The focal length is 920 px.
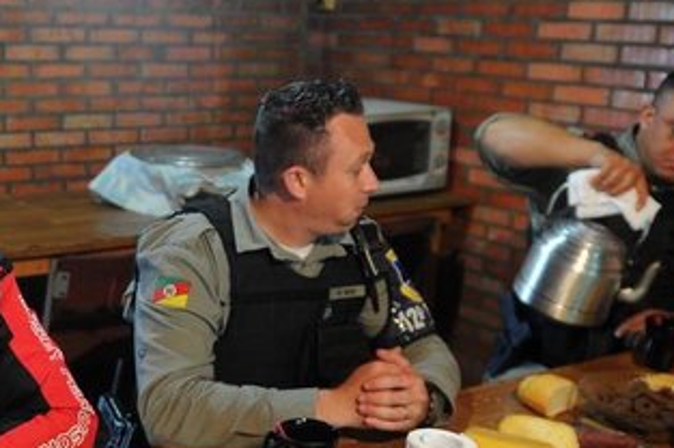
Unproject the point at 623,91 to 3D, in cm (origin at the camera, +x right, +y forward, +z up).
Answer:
(111, 386, 51)

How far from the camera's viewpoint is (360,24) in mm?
4891

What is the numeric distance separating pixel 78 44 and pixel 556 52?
2154 mm

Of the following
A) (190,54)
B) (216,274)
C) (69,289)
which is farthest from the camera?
(190,54)

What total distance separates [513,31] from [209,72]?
1543 mm

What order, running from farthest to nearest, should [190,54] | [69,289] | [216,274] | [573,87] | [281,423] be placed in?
[190,54] > [573,87] > [69,289] > [216,274] > [281,423]

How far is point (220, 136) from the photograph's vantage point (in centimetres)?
494

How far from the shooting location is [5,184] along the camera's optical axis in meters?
4.26

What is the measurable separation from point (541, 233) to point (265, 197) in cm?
89

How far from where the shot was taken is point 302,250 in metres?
2.09

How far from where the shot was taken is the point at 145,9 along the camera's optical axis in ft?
14.9

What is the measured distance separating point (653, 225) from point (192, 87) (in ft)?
8.71

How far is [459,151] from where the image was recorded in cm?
453

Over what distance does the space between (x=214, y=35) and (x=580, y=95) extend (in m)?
1.87

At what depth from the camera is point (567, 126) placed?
159 inches

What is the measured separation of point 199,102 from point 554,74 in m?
1.78

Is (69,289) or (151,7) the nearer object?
(69,289)

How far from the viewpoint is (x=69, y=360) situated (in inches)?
106

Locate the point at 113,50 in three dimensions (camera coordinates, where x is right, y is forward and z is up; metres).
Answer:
(-1.09, 4.47, 0.84)

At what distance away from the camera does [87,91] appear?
174 inches

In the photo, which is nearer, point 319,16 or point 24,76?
point 24,76

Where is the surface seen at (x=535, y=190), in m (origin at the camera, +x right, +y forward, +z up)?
(0.62, 3.05, 0.10)

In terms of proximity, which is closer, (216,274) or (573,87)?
(216,274)
